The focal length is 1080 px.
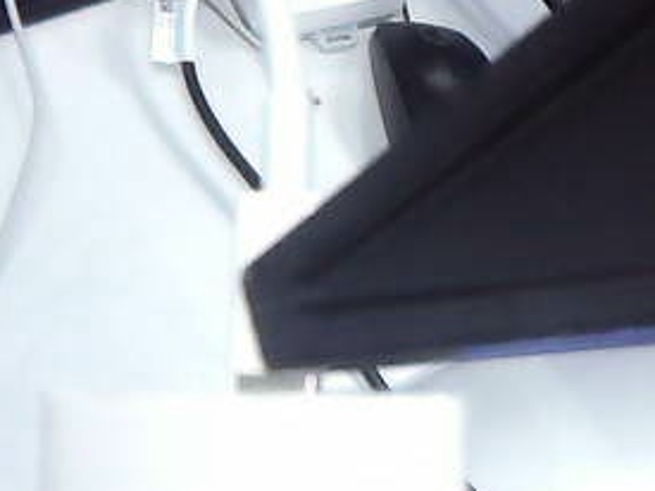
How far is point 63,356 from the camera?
44.3 centimetres

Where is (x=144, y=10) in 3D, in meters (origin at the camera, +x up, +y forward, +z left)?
(0.113, 0.541, 0.088)

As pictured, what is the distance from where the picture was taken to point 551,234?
0.093 meters

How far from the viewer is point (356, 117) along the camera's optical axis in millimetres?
551

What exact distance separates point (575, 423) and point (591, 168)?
45.4 cm

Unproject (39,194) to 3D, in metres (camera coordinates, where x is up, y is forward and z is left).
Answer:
(0.021, 0.475, 0.123)

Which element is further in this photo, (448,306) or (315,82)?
(315,82)

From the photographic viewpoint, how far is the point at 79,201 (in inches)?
18.88

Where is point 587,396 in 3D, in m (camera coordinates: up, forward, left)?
(-0.076, 0.535, -0.131)

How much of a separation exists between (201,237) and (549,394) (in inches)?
7.39

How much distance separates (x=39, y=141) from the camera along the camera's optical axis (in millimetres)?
488

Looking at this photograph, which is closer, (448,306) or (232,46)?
(448,306)

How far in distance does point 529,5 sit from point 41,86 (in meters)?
0.287

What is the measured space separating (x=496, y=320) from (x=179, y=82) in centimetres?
44.8

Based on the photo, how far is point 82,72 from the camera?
51.2cm

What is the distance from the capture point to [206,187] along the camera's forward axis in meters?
0.503

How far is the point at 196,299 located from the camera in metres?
0.473

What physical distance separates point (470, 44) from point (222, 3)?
127 mm

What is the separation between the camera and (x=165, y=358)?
0.455 meters

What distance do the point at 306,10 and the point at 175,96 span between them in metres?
0.079
